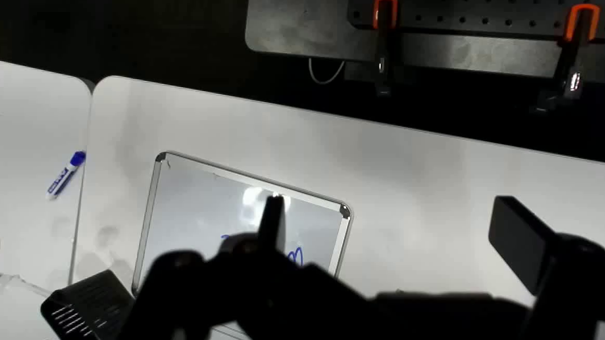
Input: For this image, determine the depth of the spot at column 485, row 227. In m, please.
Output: around 0.542 m
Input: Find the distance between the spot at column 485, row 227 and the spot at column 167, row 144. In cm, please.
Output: around 52.1 cm
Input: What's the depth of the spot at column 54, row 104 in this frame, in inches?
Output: around 27.9 in
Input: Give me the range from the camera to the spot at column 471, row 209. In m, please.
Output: around 0.545 m
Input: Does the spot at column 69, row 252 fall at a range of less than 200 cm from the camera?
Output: yep
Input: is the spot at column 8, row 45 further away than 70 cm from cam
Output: yep
